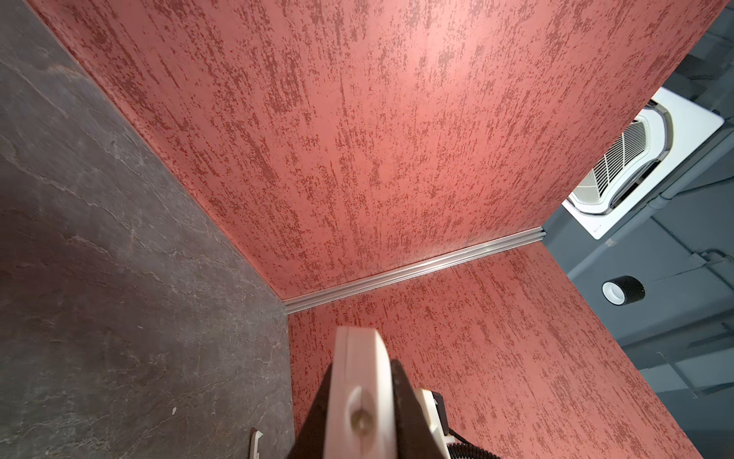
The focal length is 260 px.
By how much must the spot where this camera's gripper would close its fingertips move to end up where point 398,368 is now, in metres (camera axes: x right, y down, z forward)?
(0.011, -0.010, -0.013)

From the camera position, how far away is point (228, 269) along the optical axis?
49.1cm

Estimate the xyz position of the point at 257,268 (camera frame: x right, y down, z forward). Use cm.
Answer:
(-28.1, 10.0, 67.8)

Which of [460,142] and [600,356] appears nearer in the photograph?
[460,142]

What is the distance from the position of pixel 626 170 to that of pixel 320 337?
2.072 meters

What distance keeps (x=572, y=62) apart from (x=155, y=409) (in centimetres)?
73.4

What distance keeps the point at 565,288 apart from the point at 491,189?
469mm

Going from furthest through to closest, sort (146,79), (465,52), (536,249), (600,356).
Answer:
(536,249), (600,356), (465,52), (146,79)

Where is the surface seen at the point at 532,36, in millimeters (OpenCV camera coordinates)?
(250, -266, 383)

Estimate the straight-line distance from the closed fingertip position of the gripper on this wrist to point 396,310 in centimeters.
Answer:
78.6

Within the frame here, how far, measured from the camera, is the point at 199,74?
325 mm

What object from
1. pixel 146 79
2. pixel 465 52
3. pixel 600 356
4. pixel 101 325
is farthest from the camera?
pixel 600 356

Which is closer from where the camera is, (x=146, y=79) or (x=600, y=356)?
(x=146, y=79)

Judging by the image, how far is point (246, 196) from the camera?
1.594 feet

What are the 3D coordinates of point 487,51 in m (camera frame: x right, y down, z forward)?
(0.184, -0.246, 0.386)

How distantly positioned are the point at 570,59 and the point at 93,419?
2.385ft

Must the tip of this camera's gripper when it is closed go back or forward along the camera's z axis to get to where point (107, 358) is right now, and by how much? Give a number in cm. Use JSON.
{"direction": "forward", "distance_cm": 13.5}

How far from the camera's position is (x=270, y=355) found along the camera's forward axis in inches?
23.65

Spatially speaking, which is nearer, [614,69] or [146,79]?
[146,79]

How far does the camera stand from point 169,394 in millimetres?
287

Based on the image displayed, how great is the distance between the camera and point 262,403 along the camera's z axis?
50.3 centimetres

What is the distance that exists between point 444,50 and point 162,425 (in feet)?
1.797

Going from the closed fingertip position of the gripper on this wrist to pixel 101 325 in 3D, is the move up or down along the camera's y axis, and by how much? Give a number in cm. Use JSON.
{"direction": "down", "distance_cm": 3.1}

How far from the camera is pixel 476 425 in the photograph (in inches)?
26.30

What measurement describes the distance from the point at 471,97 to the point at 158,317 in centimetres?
53.7

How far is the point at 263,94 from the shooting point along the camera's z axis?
359 millimetres

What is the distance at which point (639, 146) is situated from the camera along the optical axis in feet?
4.947
